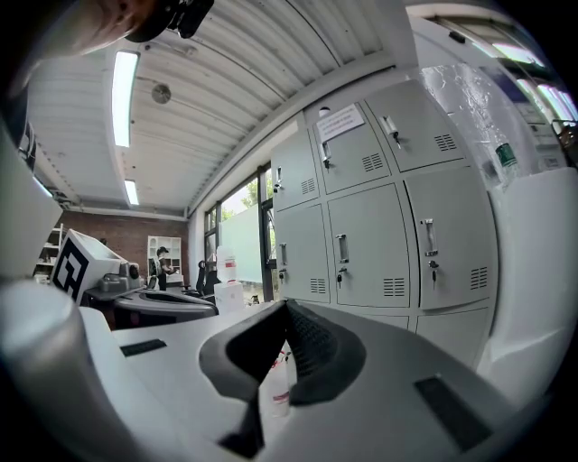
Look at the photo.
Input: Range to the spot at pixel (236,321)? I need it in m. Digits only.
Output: 0.07
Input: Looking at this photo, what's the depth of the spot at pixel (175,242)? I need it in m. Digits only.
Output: 3.40
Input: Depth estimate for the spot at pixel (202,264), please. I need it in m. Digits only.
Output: 2.35
